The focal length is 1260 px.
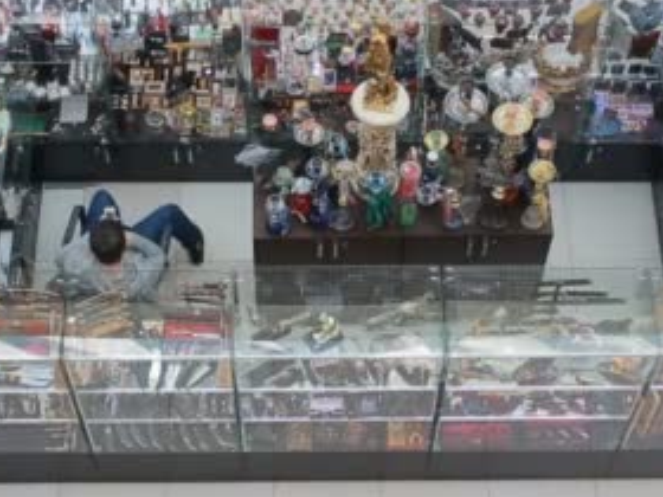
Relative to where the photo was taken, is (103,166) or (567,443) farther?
(103,166)

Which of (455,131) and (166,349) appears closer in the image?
(166,349)

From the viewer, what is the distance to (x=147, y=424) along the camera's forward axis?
6.26m

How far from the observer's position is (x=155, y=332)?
5885 mm

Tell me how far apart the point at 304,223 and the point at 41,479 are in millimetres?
1950

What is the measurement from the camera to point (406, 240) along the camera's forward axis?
6834 millimetres

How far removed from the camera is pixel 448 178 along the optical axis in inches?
273

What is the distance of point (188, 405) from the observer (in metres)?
6.16

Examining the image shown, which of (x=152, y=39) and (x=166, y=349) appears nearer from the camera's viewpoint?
(x=166, y=349)

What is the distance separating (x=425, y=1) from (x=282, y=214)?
5.35ft

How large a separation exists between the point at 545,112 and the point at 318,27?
1.43 m

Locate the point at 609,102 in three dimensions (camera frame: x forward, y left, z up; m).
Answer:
(7.50, -1.63, 0.85)

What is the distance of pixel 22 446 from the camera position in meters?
6.40

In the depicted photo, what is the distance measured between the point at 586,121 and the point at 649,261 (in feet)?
2.97

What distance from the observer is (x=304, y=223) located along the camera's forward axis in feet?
22.3

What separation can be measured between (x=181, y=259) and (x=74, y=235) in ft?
2.13

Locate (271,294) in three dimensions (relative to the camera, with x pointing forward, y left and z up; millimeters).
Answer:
(5867, 281, -215)

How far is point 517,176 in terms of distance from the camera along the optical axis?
22.5 feet

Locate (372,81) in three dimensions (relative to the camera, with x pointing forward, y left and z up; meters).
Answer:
(6.67, -0.22, 0.87)

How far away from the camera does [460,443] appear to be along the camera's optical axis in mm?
6414

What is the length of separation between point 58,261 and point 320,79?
6.12 feet
